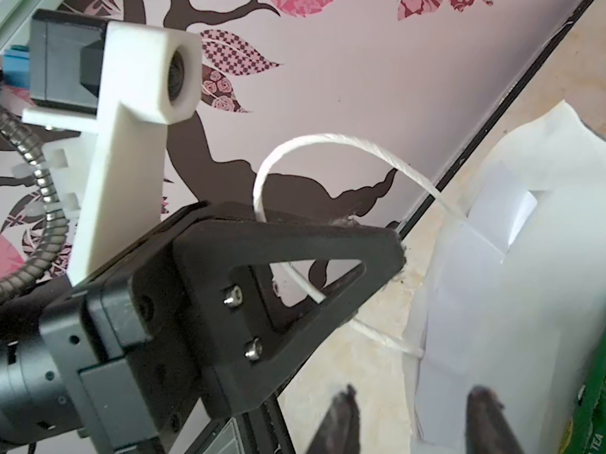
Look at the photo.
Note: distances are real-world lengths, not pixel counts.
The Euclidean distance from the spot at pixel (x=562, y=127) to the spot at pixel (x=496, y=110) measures 42.3 cm.
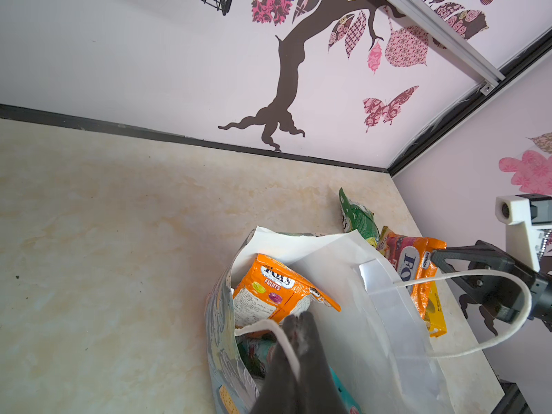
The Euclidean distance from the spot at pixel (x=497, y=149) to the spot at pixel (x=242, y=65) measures 78.0 cm.
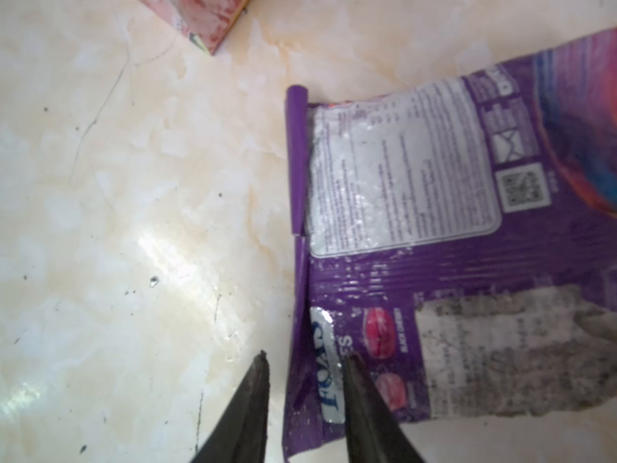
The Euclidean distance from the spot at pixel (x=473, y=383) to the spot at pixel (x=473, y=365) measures 0.6 cm.
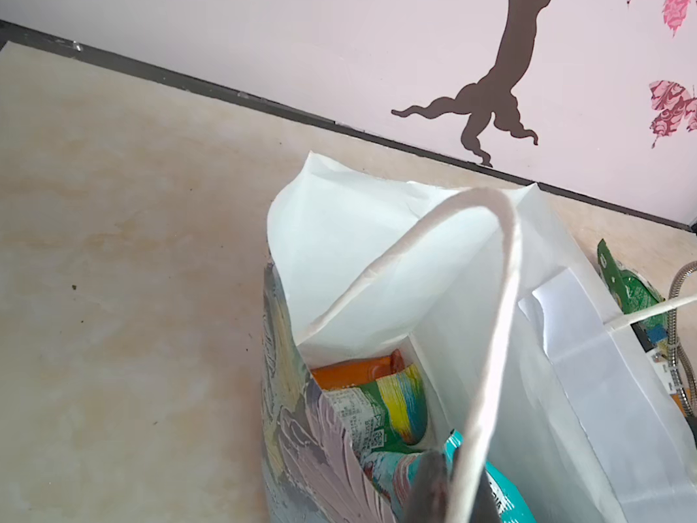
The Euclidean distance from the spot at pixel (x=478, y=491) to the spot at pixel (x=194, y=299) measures 38.4 cm.
